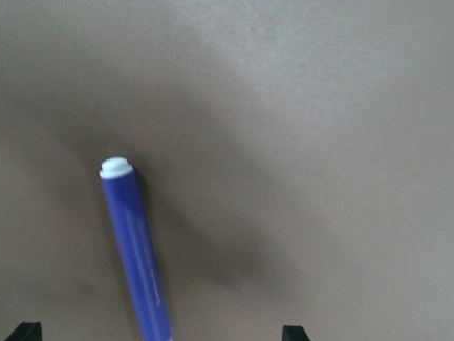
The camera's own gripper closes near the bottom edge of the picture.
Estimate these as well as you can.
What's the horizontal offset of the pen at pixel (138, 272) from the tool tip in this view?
0.014 meters to the left
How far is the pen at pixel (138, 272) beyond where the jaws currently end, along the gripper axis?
0.034 meters
